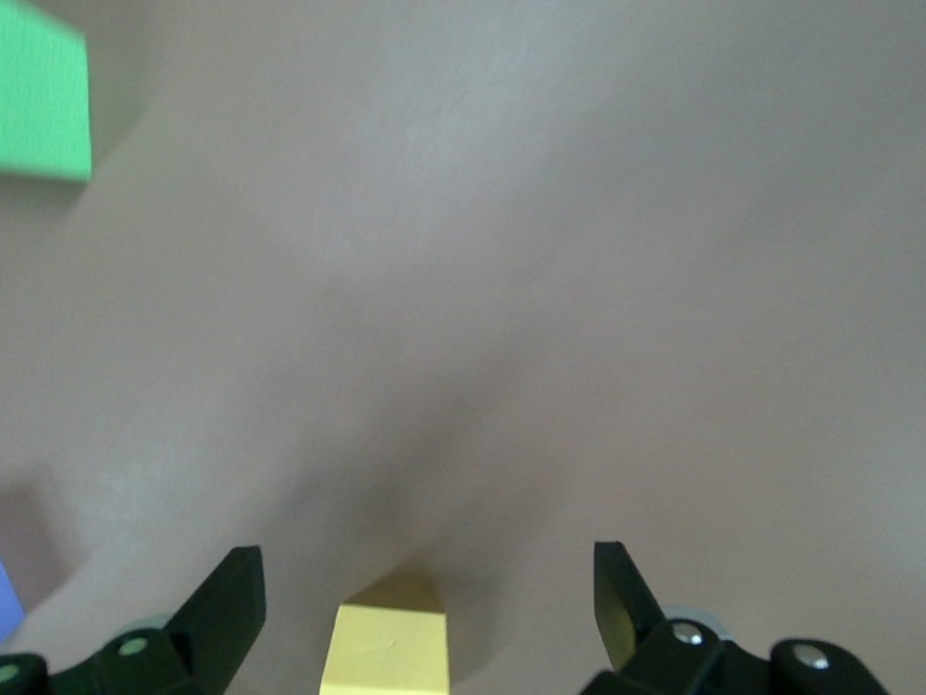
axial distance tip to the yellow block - 121 millimetres
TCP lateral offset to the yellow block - 31 millimetres left
